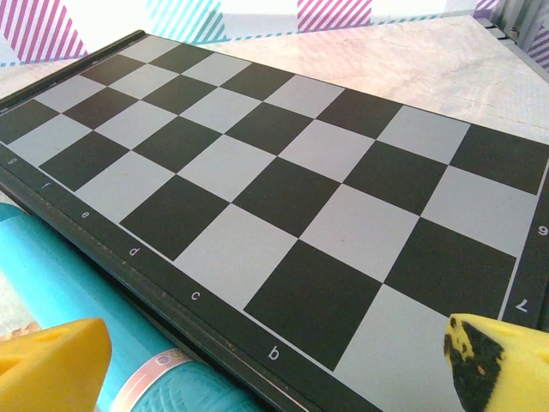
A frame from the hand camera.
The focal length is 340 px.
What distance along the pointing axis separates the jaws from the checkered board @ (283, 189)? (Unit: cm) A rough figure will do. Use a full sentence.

Along the gripper's pointing direction, the checkered board @ (283, 189) lies ahead of the fingertips by 9 centimetres.

